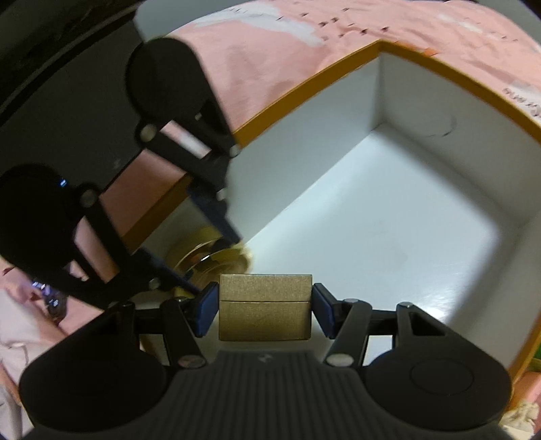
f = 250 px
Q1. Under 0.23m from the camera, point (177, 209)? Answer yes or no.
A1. yes

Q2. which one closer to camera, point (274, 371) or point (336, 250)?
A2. point (274, 371)

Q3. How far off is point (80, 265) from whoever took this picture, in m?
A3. 0.09m

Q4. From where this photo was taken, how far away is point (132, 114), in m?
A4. 0.08m

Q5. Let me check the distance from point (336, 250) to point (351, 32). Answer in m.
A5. 0.38m

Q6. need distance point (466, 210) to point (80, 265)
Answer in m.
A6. 0.30m

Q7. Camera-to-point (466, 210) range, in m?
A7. 0.19m

